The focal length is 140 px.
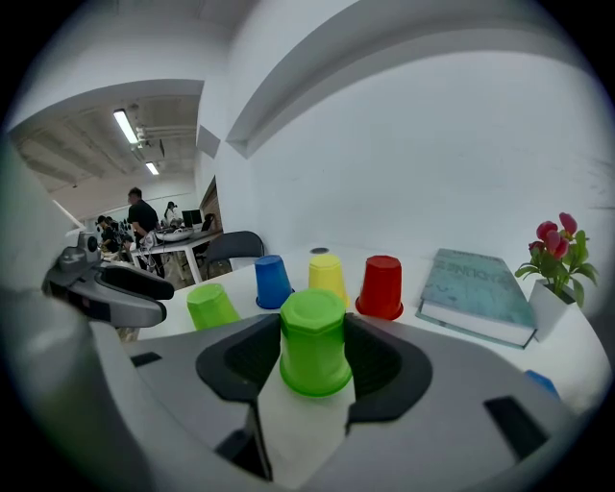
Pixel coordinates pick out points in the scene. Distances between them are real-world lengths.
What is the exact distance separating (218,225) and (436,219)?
3245 mm

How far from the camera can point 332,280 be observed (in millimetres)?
197

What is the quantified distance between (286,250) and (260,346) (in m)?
0.782

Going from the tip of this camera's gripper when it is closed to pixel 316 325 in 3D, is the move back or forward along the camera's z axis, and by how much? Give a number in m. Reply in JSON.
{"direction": "back", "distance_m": 0.022}

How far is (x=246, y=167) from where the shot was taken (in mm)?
980

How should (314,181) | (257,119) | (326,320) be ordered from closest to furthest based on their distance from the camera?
(326,320), (314,181), (257,119)

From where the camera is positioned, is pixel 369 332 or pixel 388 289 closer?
pixel 369 332

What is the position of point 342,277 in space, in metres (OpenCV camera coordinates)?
(0.045, 0.047, 0.209)

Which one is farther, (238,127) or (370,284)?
(238,127)

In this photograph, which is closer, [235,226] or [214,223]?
[235,226]

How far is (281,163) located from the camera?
2.256ft

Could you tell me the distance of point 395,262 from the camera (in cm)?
17.5

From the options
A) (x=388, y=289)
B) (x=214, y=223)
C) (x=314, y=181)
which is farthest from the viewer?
(x=214, y=223)

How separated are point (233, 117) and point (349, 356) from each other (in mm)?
1135

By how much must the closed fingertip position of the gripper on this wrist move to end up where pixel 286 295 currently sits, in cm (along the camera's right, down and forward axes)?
(-3.6, 3.3, 13.3)

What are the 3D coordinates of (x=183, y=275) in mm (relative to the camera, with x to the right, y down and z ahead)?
(-2335, 550, 2110)

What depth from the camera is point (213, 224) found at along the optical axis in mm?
2959

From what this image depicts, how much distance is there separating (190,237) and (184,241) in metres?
0.125

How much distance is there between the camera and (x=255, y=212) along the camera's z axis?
1.060 metres

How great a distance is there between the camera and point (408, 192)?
0.333 metres

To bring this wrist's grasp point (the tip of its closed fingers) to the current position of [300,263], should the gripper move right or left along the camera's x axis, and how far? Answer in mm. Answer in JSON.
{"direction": "left", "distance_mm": 26}

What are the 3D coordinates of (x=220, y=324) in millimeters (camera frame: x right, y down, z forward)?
(-102, 88, 135)

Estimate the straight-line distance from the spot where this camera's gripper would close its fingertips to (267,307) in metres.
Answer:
0.149

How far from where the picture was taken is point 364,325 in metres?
0.074

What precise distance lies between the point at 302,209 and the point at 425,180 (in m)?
0.491

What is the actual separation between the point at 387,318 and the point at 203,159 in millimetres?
3278

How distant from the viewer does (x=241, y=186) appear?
99.2cm
